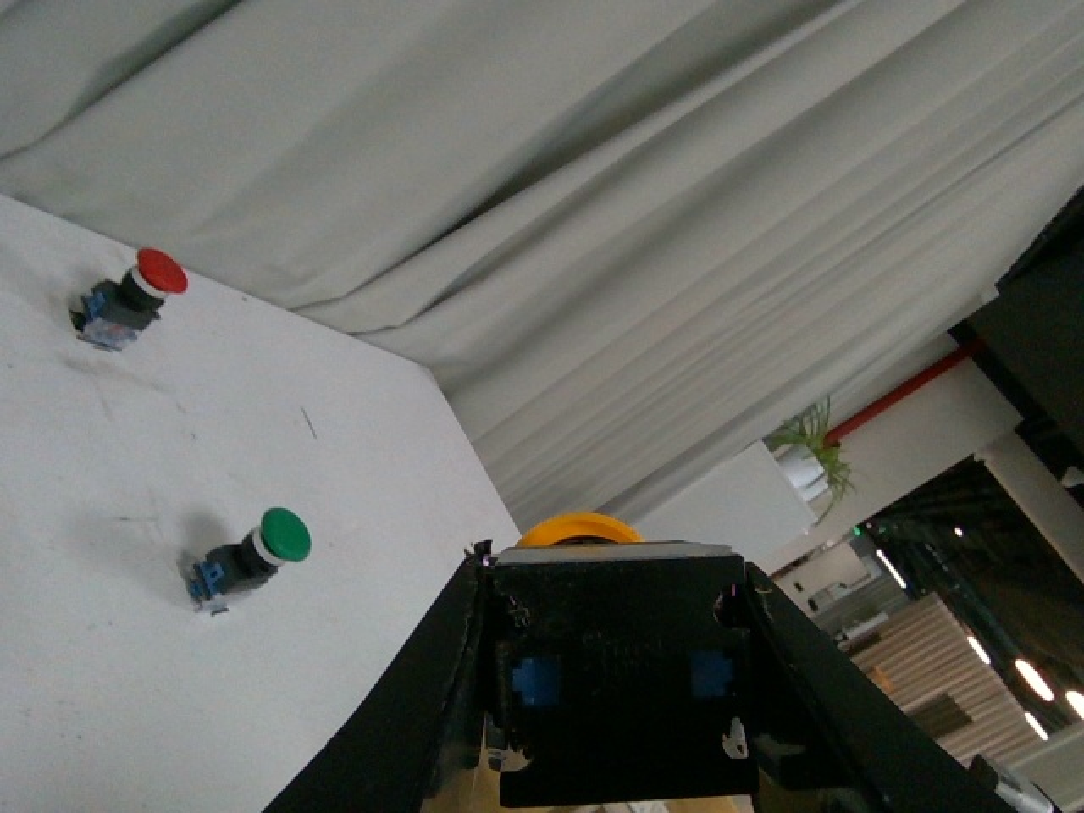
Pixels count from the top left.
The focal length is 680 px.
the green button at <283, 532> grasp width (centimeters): 4
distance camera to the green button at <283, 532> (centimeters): 41
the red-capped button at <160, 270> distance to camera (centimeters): 47
